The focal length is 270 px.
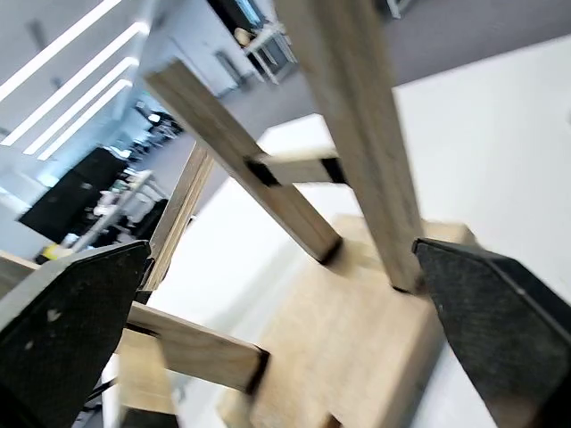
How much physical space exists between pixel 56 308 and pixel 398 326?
0.194 metres

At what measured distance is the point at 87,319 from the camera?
0.064m

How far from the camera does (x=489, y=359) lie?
60 millimetres

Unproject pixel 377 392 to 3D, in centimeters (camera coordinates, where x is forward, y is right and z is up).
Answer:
(17.6, 6.1, -10.5)

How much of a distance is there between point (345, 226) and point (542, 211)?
15.5 cm

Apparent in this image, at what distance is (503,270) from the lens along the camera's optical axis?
0.061 m

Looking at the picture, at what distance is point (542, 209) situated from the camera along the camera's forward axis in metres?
0.204

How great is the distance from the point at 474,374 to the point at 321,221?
0.667 ft

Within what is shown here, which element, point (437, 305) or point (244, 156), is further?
point (244, 156)

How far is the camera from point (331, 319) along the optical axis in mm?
229

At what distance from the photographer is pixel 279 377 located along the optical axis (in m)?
0.226

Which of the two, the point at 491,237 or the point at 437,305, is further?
the point at 491,237

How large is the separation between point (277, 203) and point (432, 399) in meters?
0.181

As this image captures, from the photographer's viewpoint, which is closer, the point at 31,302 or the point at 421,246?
the point at 31,302

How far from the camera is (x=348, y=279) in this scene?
243 mm

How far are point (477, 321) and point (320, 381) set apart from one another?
6.60 inches

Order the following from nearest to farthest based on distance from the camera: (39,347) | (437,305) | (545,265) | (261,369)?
(39,347)
(437,305)
(545,265)
(261,369)

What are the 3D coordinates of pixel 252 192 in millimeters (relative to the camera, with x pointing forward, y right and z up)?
(234, -27, 33)

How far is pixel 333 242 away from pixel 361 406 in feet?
0.466

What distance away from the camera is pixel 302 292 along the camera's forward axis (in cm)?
27.1

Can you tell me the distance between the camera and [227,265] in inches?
17.38

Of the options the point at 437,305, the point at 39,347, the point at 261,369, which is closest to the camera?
the point at 39,347

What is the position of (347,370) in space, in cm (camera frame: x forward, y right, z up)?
(19.6, 4.6, -10.1)
